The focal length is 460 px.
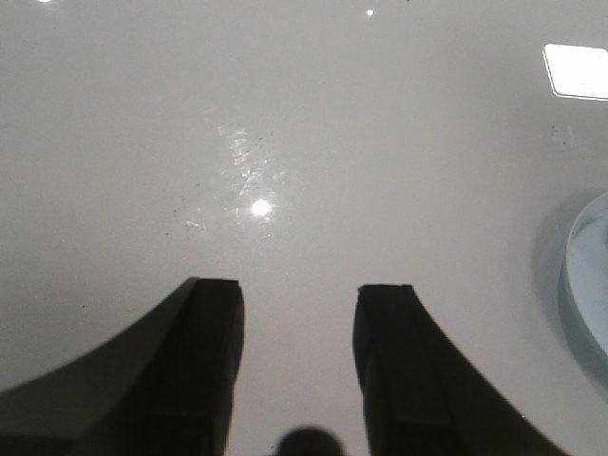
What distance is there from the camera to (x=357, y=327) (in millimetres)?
110

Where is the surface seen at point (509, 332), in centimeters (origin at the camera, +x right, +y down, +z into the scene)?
(14.7, 9.0, 33.7)

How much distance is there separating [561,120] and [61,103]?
1.506 feet

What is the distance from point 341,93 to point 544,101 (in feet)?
0.65

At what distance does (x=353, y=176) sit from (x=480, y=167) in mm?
113

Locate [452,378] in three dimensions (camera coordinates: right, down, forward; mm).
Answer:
(25, 29, 81)

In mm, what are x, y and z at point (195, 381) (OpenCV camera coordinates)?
(-19, 30, 81)

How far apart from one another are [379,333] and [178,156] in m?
0.33

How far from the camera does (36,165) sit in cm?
38.0

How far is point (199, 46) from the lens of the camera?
46.3 cm

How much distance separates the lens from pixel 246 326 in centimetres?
32.6

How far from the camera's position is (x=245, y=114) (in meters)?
0.42

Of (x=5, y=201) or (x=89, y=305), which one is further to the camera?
(x=5, y=201)

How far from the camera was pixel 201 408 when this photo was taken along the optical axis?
0.07 m

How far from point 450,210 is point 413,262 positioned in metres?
0.06

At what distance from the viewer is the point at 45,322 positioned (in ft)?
1.04

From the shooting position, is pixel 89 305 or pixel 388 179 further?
pixel 388 179

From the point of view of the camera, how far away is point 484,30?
1.650 ft

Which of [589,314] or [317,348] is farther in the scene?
[589,314]

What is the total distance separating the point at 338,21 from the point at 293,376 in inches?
14.28

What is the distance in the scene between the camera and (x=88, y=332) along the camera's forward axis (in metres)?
0.32

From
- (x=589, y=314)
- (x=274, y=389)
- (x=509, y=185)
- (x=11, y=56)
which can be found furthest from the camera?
(x=11, y=56)

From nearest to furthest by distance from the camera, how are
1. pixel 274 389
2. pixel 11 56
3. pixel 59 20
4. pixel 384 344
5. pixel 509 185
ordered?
1. pixel 384 344
2. pixel 274 389
3. pixel 509 185
4. pixel 11 56
5. pixel 59 20
